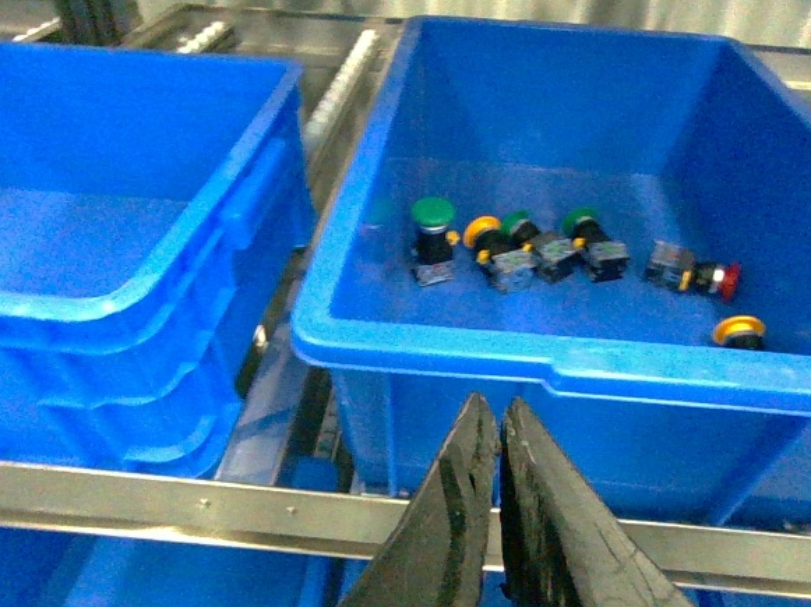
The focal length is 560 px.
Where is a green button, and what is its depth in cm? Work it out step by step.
Location: (433, 211)
Edge pixels: (412, 212), (454, 212)
Size in pixels = 454 - 412 = 42 px
Real size ~ 3.9 cm
Distance from the camera = focal length * real size / size in pixels = 560 * 3.9 / 42 = 52.0 cm
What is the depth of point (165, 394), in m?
0.318
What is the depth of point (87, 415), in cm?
32.1
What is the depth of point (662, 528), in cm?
32.7
